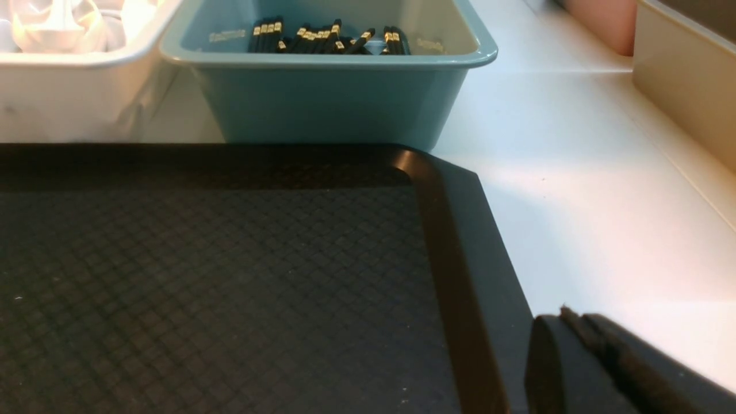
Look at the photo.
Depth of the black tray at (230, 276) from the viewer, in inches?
11.9 in
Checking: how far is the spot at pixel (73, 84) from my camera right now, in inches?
13.4 in
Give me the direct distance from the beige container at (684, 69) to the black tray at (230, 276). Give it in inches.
15.3 in
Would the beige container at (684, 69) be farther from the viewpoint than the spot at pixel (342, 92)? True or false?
True
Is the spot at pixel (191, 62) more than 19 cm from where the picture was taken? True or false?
True
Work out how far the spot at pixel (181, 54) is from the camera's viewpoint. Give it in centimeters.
33.4 cm
